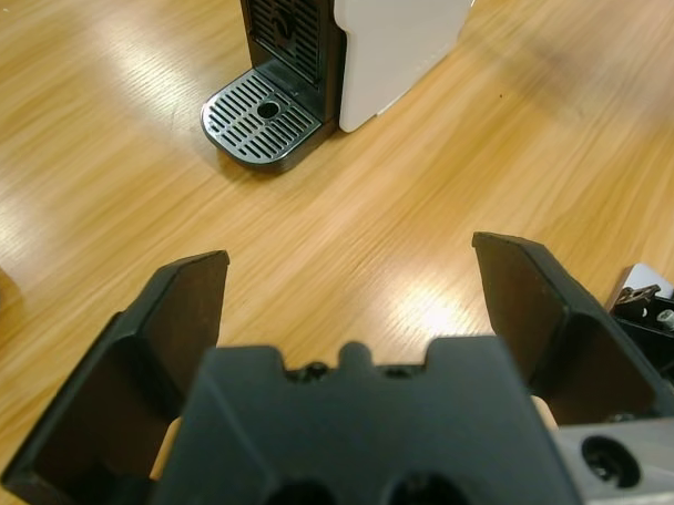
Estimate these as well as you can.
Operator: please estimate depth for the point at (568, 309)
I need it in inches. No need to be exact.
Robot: 3 inches
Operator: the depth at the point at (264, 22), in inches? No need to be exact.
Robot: 10 inches
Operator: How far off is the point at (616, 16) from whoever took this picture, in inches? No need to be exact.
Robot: 17 inches
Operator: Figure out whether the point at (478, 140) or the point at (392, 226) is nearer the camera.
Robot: the point at (392, 226)
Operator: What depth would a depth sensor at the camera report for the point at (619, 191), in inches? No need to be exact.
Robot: 13 inches
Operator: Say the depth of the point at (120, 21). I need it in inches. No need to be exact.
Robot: 14 inches
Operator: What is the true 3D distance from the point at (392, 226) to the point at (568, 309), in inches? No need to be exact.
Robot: 9 inches
